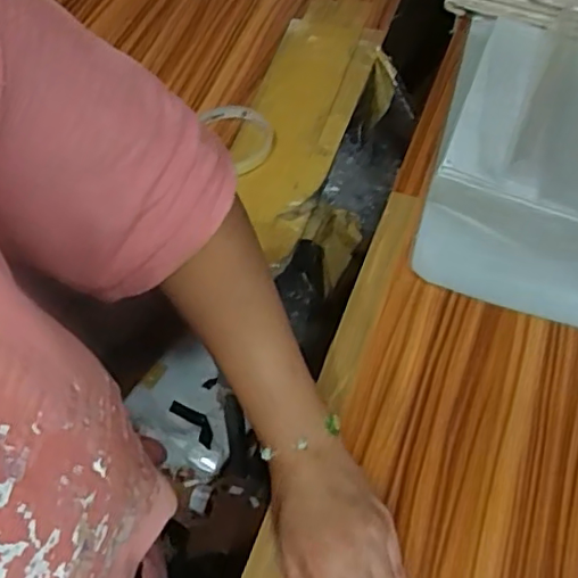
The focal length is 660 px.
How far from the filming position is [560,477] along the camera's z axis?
50.1cm

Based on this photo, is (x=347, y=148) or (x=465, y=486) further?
(x=347, y=148)

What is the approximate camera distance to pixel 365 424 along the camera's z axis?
52.0cm

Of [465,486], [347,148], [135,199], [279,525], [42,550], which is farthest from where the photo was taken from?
[347,148]

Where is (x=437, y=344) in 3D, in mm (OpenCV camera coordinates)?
(121, 45, 549)

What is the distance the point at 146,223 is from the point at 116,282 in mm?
44

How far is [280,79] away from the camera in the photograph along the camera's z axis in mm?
740

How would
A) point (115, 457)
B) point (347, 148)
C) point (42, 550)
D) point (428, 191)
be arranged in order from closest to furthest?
point (42, 550)
point (115, 457)
point (428, 191)
point (347, 148)

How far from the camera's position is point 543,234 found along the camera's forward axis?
2.000 ft

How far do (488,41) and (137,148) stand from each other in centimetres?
58.1

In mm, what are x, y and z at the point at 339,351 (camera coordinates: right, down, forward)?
(41, 51, 550)

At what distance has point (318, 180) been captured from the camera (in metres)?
0.630

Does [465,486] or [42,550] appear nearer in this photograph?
[42,550]

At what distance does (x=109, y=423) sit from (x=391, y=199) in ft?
1.509

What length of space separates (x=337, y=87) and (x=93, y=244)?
1.549 feet

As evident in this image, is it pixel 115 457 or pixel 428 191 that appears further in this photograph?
pixel 428 191

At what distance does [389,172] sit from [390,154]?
0.89 inches

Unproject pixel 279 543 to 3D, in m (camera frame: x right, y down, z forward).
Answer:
(-0.007, 0.165, 0.442)

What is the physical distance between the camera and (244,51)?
0.751 metres

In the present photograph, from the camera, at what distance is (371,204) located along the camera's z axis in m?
0.772

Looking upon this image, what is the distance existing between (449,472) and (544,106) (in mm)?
395

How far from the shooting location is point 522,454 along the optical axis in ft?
1.672

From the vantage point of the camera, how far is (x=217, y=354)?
42.0cm
